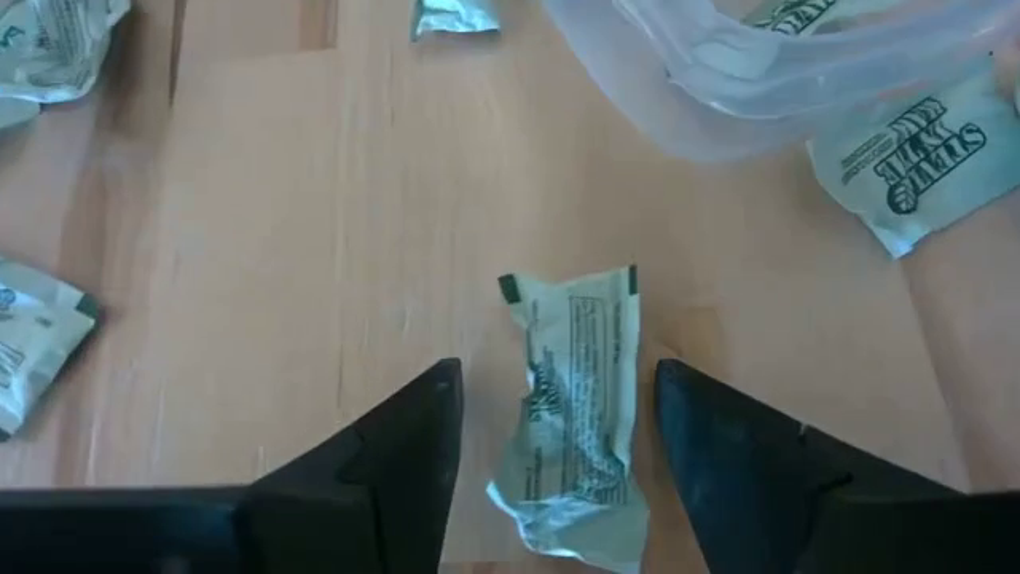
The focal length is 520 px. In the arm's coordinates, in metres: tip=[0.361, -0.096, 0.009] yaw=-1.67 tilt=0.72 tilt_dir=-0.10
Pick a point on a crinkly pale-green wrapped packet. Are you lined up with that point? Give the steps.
Crinkly pale-green wrapped packet: pixel (569, 410)
Where the gripper would land if lowered vertically: (562, 382)
Error right in the image ≈ 0.001 m
Error up in the image ≈ -0.007 m
Image right, in the arm's axes = (cos(yaw), sin(yaw)) = (cos(-1.67), sin(-1.67)) = (-0.099, -0.995)
Image up, in the arm's axes = (-sin(yaw), cos(yaw)) = (0.995, -0.099)
Move = error right × image right + error up × image up = 0.001 × (-0.099, -0.995) + (-0.007) × (0.995, -0.099) = (-0.007, 0.000) m
Target = tip + move = (0.361, -0.096) + (-0.007, 0.000) = (0.354, -0.096) m
Distance to move = √((-0.007)² + 0.000²) = 0.007 m
Lined up (within 0.02 m)? 0.007 < 0.02, so yes
